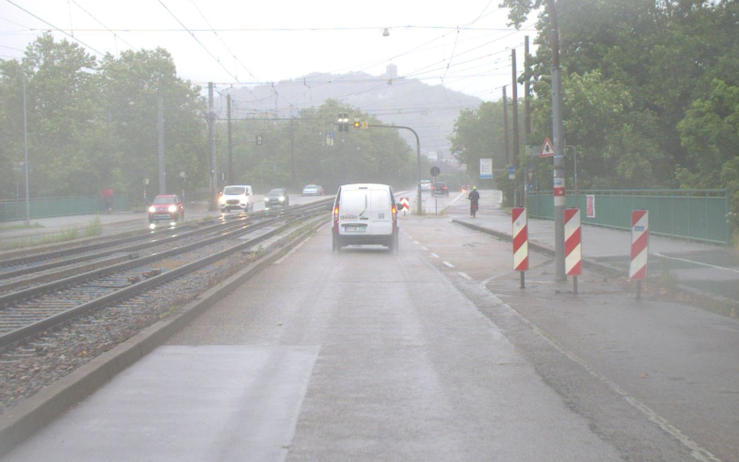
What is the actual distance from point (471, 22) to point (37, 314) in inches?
328

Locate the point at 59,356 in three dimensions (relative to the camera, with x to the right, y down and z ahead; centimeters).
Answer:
(-276, 111, 1636)

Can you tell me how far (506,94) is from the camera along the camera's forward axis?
27182 mm

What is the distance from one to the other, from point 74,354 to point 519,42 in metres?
12.6

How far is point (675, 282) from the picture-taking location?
28.7m

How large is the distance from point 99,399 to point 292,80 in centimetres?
1868

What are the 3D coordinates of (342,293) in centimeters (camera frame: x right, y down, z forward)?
(-39, 90, 2643)

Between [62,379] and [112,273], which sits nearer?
[62,379]

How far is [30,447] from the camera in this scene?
10744 mm

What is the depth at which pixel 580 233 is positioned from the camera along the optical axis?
90.3 ft

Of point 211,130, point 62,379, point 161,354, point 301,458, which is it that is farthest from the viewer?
point 211,130

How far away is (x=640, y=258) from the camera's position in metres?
27.1

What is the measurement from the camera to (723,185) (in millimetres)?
47884

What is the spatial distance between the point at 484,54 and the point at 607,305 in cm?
531

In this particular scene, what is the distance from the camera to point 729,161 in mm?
47529

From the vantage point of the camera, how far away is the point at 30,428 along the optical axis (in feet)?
36.0

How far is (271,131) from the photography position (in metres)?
31.5

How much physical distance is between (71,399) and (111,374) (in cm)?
172

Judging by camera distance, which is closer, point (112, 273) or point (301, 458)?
point (301, 458)

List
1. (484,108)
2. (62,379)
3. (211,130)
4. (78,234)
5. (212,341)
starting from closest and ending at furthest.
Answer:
(62,379) < (212,341) < (484,108) < (211,130) < (78,234)

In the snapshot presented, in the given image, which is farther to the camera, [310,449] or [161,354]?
[161,354]

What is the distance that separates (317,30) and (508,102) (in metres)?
5.05

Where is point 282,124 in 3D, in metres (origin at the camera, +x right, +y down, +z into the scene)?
(-1.49, -1.80, 31.36)
